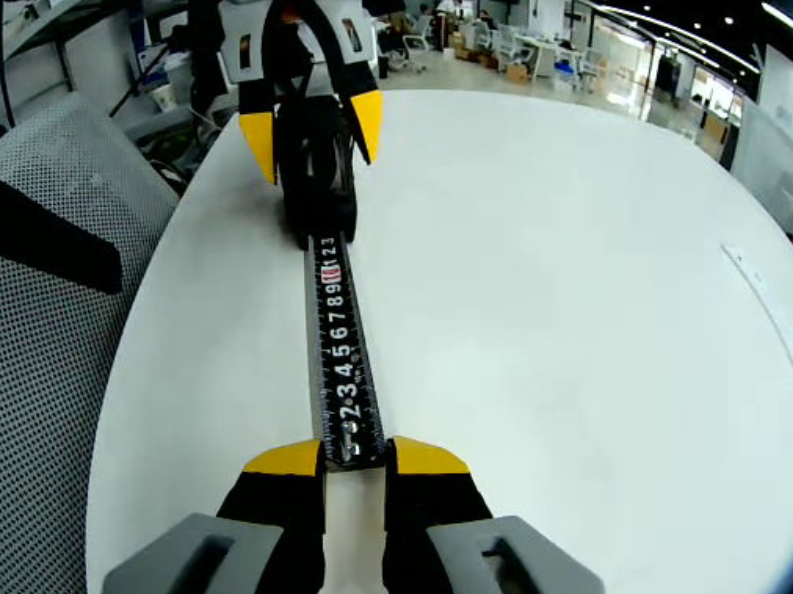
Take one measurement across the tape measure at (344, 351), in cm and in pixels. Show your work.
Physical size: about 2.6 cm
Edges: (310, 358), (366, 347)
Size in pixels = sqrt((366 - 310)^2 + (358 - 347)^2) = 57 px
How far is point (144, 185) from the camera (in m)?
0.266
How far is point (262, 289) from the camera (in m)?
0.194
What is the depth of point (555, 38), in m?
3.298
